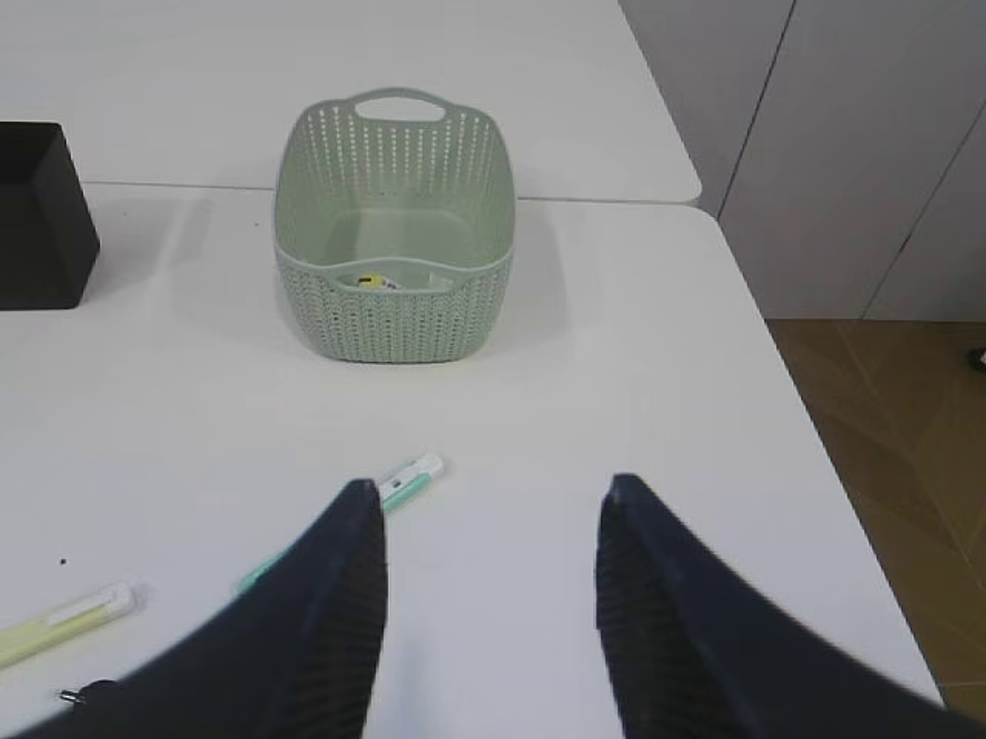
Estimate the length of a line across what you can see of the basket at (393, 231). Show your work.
Physical size ~ 15.6 cm
Edges: (273, 226), (515, 226)
Apparent size = 515 - 273 = 242 px
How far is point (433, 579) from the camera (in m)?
0.398
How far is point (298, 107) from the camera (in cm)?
74.8
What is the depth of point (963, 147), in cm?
136.3
